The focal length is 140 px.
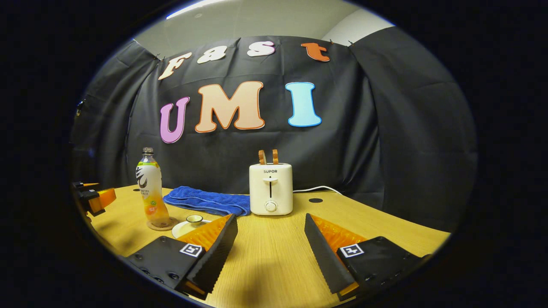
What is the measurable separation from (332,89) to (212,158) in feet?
2.86

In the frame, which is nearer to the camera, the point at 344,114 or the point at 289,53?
the point at 344,114

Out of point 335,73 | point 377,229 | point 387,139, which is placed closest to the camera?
point 377,229

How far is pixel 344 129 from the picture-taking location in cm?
67.1

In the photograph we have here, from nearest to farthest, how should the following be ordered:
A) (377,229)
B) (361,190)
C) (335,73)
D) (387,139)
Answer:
1. (377,229)
2. (387,139)
3. (361,190)
4. (335,73)

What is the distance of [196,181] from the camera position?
75.1 cm

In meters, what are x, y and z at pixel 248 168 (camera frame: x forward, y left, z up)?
(0.754, 0.142, -0.071)

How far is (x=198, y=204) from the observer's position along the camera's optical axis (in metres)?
0.40

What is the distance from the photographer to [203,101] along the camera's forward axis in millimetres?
701

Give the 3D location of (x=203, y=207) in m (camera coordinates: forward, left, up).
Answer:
(0.382, 0.231, -0.188)

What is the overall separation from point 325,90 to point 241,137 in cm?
60.6

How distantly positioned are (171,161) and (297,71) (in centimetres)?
107.8

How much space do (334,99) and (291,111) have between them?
277 mm

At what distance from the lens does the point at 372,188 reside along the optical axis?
2.032 feet

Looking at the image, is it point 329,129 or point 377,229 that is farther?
point 329,129

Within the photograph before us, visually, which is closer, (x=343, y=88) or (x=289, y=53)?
(x=343, y=88)

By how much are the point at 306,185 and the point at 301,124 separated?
1.220ft

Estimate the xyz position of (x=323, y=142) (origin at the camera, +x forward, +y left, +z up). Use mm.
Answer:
(687, -261, 89)

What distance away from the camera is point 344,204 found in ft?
1.45

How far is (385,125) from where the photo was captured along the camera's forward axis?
0.57 metres

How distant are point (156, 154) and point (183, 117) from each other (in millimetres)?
370

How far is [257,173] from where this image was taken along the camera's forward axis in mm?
400

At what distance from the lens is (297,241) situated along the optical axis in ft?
0.81
